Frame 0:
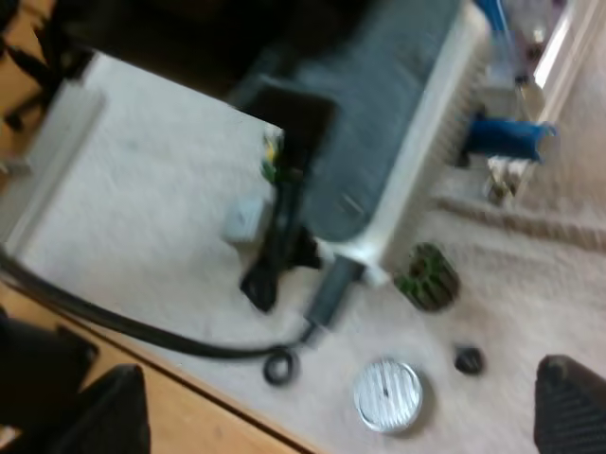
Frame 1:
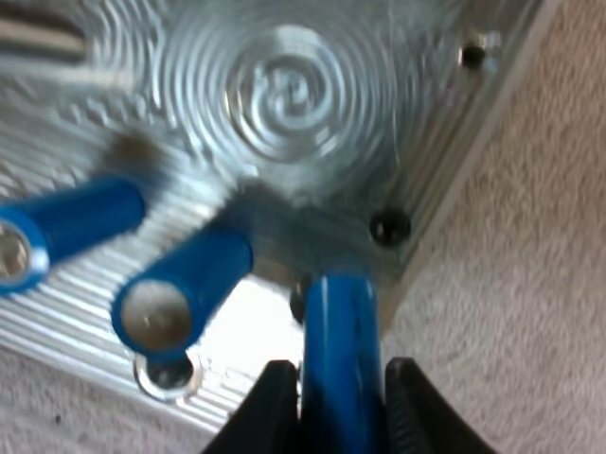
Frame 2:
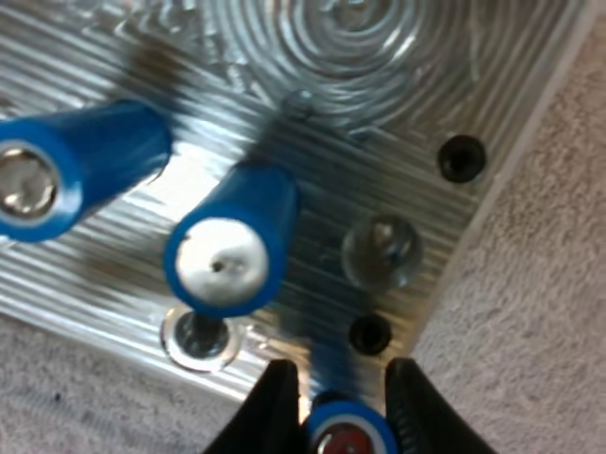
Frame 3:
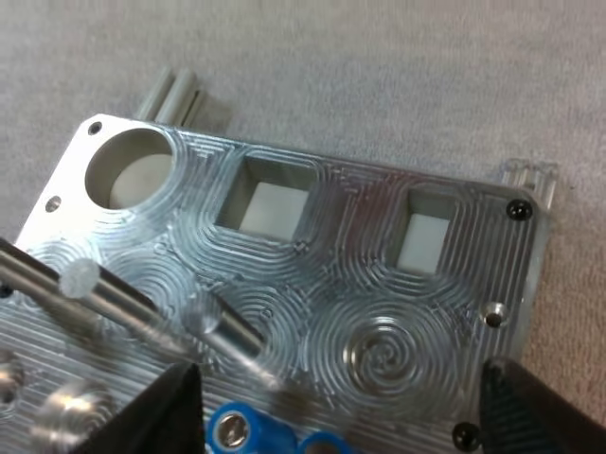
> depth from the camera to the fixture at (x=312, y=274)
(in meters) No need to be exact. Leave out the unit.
0.25
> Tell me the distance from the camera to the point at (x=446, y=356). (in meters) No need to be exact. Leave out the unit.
0.23
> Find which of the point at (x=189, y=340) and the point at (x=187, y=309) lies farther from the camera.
point at (x=189, y=340)
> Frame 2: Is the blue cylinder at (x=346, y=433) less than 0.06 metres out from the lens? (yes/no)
no
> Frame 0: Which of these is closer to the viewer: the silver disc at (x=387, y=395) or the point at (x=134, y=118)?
silver disc at (x=387, y=395)
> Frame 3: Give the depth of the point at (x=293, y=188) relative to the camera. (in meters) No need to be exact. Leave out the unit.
0.29
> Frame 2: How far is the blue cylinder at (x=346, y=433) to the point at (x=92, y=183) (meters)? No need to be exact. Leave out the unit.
0.06
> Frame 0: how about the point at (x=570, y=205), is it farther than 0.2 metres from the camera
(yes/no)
yes
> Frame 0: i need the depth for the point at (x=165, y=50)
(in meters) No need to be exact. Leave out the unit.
0.19
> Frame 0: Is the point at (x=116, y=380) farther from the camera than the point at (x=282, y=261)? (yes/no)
no
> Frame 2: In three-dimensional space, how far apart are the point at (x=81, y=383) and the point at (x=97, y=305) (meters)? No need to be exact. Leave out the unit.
0.09
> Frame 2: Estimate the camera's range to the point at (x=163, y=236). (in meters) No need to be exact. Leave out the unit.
0.13
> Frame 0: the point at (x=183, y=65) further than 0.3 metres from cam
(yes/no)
no
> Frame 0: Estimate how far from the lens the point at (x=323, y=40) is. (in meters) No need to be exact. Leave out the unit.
0.18
